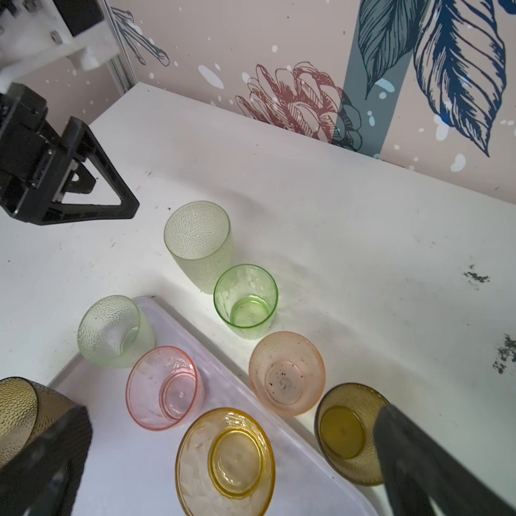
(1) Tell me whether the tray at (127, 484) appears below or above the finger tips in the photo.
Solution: Below.
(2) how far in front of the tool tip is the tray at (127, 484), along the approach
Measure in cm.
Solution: 11.9 cm.
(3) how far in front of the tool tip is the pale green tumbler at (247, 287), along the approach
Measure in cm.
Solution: 26.2 cm.
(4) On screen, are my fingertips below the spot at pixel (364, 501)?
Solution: No.
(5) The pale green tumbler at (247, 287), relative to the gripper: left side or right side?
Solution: Right.
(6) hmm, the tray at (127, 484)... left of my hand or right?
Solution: Left.
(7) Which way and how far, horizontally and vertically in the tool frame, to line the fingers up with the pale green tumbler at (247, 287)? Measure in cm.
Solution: Right 2.2 cm, down 12.2 cm.
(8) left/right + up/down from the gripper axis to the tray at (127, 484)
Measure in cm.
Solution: Left 11.6 cm, down 27.2 cm.
